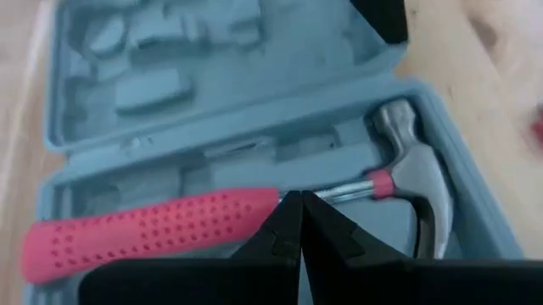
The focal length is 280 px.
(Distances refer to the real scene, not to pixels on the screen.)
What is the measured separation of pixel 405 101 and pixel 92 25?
213mm

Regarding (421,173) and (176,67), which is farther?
(176,67)

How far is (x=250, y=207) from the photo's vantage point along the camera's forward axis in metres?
0.117

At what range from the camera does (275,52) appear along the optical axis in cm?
17.0

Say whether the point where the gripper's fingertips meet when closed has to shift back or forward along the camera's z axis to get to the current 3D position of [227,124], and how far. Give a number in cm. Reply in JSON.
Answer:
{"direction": "forward", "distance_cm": 3.3}

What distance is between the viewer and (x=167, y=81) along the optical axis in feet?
0.556

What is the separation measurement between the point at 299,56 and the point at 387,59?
0.049 meters

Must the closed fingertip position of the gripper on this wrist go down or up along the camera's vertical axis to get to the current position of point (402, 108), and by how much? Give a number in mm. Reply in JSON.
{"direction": "up", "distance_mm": 40}

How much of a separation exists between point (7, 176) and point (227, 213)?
6.39 inches

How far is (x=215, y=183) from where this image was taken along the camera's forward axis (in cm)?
13.5

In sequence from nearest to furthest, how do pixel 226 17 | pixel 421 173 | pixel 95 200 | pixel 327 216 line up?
1. pixel 327 216
2. pixel 421 173
3. pixel 95 200
4. pixel 226 17

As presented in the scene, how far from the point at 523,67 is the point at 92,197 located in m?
0.249

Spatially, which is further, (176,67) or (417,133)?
(176,67)

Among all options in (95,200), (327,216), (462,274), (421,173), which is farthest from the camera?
(95,200)

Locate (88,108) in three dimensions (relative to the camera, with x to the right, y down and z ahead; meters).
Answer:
(-0.118, -0.029, 0.176)

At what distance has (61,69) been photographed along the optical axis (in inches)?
7.08

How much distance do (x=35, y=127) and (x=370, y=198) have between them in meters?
0.219

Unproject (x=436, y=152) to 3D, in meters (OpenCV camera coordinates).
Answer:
(0.071, 0.000, 0.118)

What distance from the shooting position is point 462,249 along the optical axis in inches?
4.44

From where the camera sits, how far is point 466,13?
17.1cm

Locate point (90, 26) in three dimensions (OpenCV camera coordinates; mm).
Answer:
(-130, -91, 195)

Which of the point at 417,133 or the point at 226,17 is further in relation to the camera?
the point at 226,17

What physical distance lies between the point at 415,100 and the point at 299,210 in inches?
3.35

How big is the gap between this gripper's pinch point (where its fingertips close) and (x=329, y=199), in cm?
1.8

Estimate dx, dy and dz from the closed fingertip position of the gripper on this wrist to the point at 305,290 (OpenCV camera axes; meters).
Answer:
(0.003, 0.037, 0.004)

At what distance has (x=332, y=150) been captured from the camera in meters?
0.132

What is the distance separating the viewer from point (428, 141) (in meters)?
0.123
